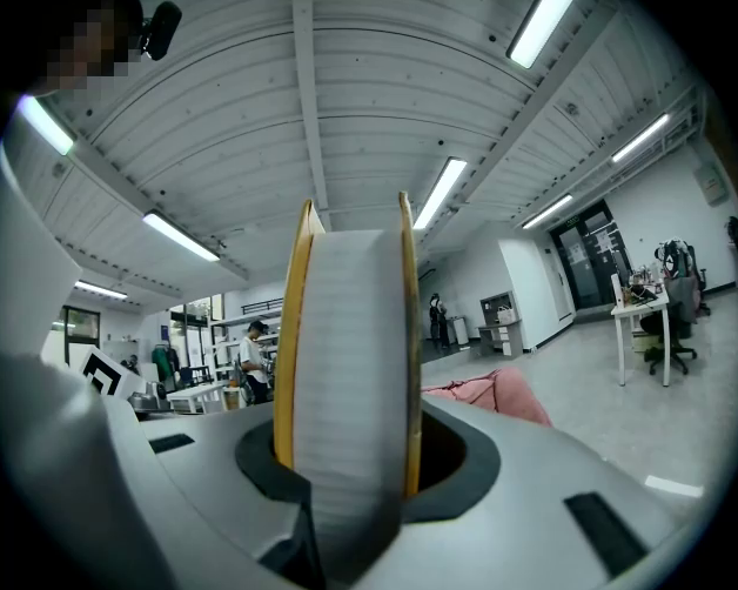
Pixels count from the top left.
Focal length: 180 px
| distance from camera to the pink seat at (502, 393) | 0.59 m. |
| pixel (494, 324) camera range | 3.25 m. |
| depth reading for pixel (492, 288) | 3.41 m. |
